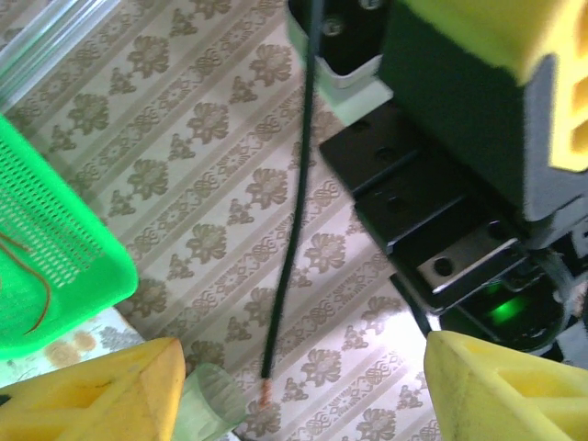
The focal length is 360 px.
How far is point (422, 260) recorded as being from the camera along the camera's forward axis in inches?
4.29

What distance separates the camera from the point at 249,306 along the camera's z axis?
1.935ft

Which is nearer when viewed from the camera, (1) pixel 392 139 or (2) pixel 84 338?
(1) pixel 392 139

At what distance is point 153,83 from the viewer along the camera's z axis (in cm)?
56.8

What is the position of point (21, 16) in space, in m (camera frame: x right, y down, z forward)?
(-0.397, -0.294, 0.512)

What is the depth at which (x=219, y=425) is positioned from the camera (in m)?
0.396

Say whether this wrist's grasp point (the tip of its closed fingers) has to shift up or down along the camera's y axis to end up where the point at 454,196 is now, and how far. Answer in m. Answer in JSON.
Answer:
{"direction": "up", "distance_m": 0.042}

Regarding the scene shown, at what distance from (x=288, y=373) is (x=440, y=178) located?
0.557 m

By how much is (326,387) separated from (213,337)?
20.7cm

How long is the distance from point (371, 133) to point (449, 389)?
8.1 cm

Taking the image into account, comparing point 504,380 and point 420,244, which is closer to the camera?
point 504,380

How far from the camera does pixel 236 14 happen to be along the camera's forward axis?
1.837 feet

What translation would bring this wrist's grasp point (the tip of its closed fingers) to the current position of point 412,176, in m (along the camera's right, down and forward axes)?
(0.035, -0.049, 0.021)

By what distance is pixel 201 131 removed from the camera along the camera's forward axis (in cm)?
57.3

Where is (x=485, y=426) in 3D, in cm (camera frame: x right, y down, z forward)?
(3.5, 3.8, 6.6)

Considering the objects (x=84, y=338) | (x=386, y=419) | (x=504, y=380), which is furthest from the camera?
(x=386, y=419)

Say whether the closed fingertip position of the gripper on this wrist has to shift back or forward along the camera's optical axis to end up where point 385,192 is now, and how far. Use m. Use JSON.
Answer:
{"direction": "forward", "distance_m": 0.022}

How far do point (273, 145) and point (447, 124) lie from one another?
0.503 metres

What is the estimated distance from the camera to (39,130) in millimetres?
575

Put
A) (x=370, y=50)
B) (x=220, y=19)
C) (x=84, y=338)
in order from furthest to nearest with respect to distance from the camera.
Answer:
(x=220, y=19) > (x=84, y=338) > (x=370, y=50)

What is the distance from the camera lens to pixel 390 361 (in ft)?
1.954

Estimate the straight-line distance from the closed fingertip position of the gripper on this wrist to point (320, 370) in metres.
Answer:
0.548

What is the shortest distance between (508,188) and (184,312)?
1.925 ft

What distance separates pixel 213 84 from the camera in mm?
568

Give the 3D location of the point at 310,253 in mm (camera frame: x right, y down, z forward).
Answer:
(21, 52, 584)

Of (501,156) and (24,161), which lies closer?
(501,156)
